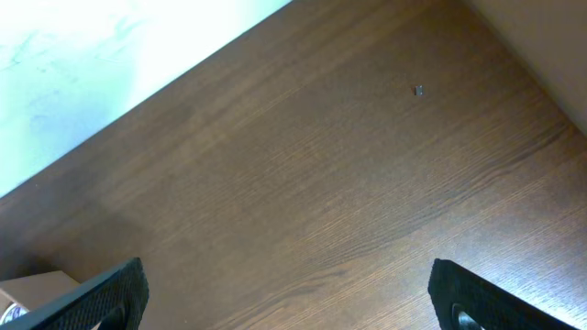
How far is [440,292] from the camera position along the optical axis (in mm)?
89

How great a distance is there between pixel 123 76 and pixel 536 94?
610 mm

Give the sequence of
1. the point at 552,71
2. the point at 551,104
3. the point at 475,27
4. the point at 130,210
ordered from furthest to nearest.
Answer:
the point at 130,210 → the point at 475,27 → the point at 551,104 → the point at 552,71

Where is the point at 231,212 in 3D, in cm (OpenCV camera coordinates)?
(-9.3, 7.6, 46.9)

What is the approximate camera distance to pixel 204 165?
0.49 m

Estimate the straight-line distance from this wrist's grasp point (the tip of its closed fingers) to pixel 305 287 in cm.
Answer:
36.5

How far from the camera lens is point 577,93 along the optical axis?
36.6 centimetres

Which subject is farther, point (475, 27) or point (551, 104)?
point (475, 27)

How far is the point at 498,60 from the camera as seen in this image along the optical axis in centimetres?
43.0

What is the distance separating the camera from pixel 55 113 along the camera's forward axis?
454 millimetres

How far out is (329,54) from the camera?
1.579 ft

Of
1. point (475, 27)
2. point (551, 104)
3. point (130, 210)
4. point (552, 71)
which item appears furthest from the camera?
point (130, 210)

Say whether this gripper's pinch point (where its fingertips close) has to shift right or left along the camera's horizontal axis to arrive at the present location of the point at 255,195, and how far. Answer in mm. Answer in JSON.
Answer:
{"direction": "left", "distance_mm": 55}

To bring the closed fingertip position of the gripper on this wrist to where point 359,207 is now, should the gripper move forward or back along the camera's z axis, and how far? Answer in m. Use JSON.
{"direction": "forward", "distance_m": 0.339}

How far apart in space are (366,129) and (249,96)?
0.20 metres

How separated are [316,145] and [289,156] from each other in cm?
4.6

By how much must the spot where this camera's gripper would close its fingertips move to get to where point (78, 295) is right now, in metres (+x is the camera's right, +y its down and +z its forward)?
(-0.048, -0.005, -0.028)

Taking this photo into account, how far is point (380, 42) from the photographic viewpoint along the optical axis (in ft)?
1.54

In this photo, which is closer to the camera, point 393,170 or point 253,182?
point 393,170

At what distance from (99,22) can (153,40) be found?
76 millimetres

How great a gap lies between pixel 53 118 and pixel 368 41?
1.677 ft

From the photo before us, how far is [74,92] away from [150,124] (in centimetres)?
11.8

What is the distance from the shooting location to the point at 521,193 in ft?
1.30

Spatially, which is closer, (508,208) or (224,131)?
(508,208)

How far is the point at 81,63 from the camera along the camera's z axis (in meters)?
0.40

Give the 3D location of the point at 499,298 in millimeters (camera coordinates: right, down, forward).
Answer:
(48, 31, 67)

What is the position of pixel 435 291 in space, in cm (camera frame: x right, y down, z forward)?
(4.5, 4.0, 9.3)
